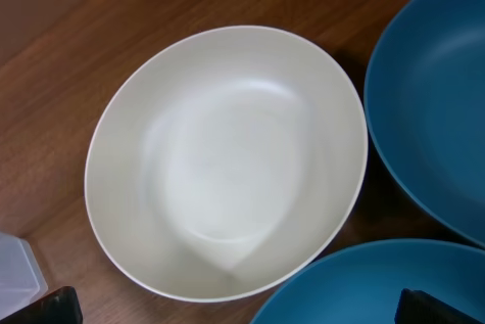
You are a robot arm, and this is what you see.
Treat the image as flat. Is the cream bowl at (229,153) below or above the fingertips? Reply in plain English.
The cream bowl at (229,153) appears above the fingertips in the image.

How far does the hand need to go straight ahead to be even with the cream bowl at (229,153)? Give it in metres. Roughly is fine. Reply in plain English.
About 0.19 meters.

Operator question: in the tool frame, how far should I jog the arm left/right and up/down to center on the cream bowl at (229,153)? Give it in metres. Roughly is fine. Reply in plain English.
The gripper should go 0.02 meters to the left and 0.02 meters down.

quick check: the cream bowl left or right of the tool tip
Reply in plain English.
Should be left.

